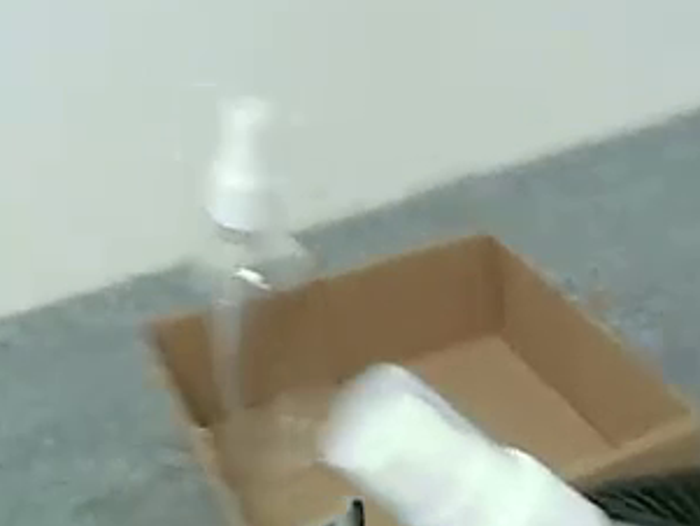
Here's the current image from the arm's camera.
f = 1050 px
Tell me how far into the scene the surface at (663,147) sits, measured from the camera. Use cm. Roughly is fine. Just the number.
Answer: 65
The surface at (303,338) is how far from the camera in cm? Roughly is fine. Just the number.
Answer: 45
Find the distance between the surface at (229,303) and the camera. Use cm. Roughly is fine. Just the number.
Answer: 39
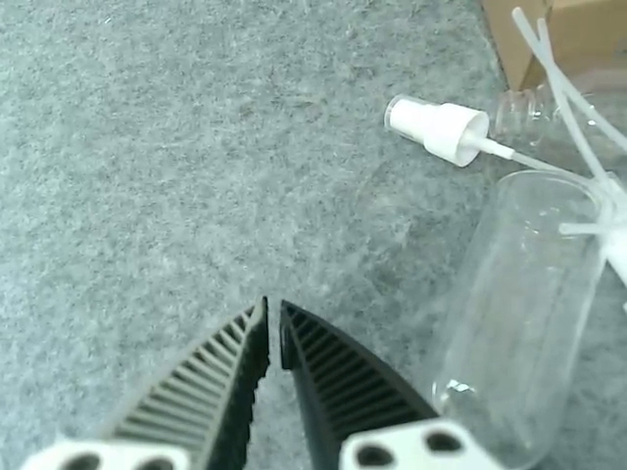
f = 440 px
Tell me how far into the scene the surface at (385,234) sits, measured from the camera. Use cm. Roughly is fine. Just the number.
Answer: 19
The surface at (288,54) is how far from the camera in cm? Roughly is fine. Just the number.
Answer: 25
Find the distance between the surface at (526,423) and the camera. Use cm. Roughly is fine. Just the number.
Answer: 15
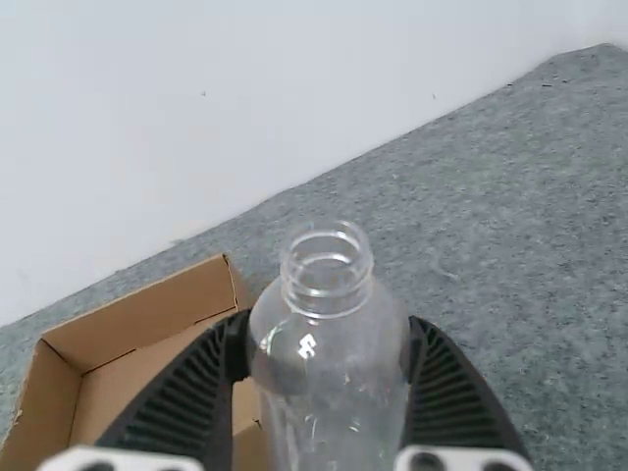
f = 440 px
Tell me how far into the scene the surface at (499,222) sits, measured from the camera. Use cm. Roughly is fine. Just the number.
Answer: 37
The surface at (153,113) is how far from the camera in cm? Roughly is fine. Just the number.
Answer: 42
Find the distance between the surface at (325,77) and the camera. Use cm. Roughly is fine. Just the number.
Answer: 46
